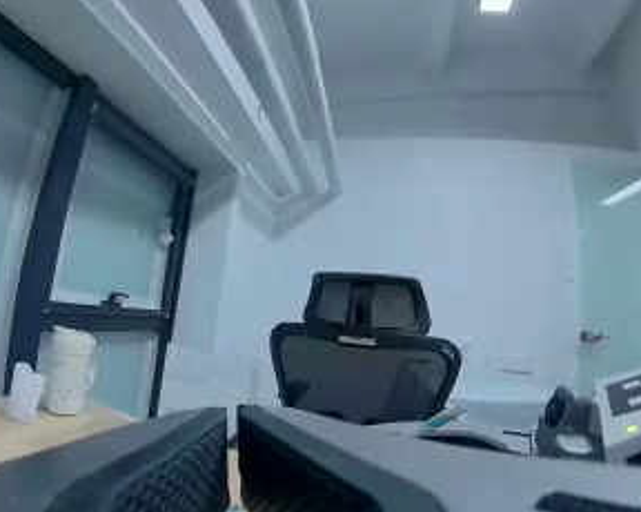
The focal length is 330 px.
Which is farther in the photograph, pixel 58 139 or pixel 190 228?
pixel 190 228

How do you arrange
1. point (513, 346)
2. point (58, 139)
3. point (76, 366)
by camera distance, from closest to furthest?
point (76, 366) → point (58, 139) → point (513, 346)

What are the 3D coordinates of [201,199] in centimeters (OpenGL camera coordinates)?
(-66.4, 32.3, -178.9)

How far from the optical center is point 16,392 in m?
0.435

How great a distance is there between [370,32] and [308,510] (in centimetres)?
316.5

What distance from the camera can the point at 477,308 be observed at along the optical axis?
2458 mm

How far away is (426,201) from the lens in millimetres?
2656

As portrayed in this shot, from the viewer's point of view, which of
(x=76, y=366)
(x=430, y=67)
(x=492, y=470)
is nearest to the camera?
(x=492, y=470)

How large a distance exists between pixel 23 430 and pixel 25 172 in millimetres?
854

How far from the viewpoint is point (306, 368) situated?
946 mm

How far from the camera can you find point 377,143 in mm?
2798

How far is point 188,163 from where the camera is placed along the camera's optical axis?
172.8cm

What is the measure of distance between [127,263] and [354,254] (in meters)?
1.696

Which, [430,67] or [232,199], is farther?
[430,67]

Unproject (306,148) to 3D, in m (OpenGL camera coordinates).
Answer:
(-0.074, 0.683, -2.079)

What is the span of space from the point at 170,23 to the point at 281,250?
190.7 centimetres

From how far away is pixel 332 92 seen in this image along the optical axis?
2948mm

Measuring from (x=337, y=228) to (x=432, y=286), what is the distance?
83.4 cm

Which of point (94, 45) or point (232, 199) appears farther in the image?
point (232, 199)

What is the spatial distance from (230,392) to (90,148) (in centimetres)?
110.8

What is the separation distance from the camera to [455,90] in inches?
111.01

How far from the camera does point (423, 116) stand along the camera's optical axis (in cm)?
279.9

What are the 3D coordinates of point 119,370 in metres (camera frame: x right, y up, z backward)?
(-0.918, -0.569, -1.352)
